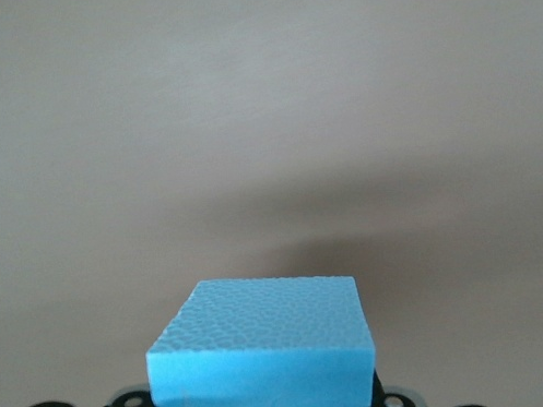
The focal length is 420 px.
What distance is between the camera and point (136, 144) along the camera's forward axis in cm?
28.8

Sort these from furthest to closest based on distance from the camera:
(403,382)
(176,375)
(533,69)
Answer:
(403,382), (533,69), (176,375)

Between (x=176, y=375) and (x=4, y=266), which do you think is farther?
(x=4, y=266)

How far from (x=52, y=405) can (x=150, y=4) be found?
0.237 m

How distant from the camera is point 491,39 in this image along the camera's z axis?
0.854 feet

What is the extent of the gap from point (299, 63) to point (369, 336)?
192 millimetres

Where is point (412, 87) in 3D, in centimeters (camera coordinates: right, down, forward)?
(9.2, -7.6, 26.9)

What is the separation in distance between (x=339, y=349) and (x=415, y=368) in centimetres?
21.6

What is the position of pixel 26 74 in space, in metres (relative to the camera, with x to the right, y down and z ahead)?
(-0.158, -0.083, 0.283)

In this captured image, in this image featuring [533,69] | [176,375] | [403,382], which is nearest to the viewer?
[176,375]

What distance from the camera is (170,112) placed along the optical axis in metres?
0.282

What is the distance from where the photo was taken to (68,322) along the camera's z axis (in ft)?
1.036

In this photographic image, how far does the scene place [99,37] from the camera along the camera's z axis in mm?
276

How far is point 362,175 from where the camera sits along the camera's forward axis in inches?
11.11

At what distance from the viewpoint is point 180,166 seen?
28.9 cm

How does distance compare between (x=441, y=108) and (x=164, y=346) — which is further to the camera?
(x=441, y=108)

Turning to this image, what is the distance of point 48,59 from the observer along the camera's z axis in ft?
0.920

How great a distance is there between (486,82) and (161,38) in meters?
0.212

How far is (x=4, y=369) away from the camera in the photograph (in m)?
0.326

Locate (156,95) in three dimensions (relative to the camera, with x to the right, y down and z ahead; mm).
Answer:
(-74, -70, 281)

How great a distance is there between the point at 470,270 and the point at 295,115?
0.164 metres

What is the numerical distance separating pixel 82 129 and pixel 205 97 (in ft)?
0.279

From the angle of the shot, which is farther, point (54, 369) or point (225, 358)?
point (54, 369)
